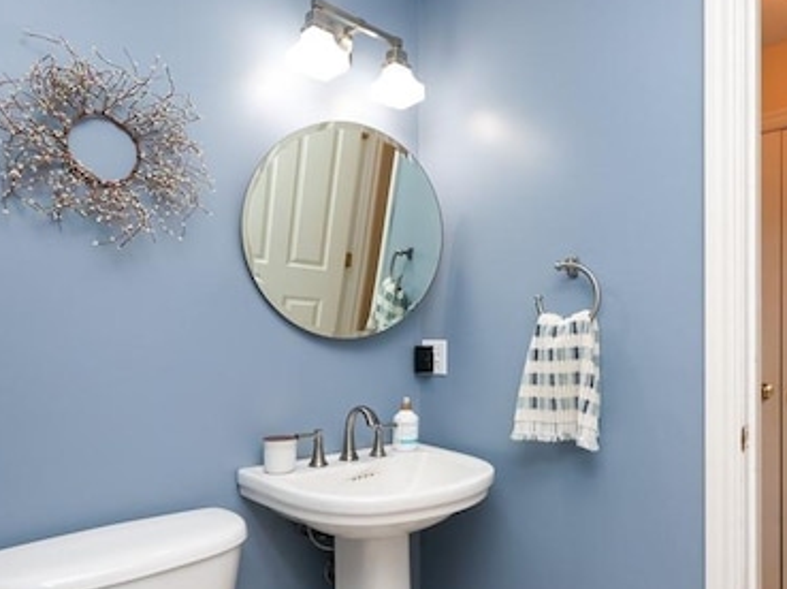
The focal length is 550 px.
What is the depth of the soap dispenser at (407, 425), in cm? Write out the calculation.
Edge pixels: (406, 396), (405, 449)
Actual size ~ 16.5 cm
Apparent size = sqrt((406 - 405)**2 + (449 - 396)**2) = 53 px
Depth = focal length * actual size / apparent size = 550 * 16.5 / 53 = 171.2 cm
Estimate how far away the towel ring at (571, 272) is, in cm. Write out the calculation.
Edge pixels: (535, 298), (602, 298)
Actual size ~ 17.4 cm
Apparent size = 602 - 535 = 67 px
Depth = focal length * actual size / apparent size = 550 * 17.4 / 67 = 142.8 cm
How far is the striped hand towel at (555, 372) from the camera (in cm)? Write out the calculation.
Edge pixels: (573, 312), (557, 443)
Actual size ~ 33.7 cm
Apparent size = sqrt((573 - 557)**2 + (443 - 312)**2) = 132 px
Depth = focal length * actual size / apparent size = 550 * 33.7 / 132 = 140.4 cm
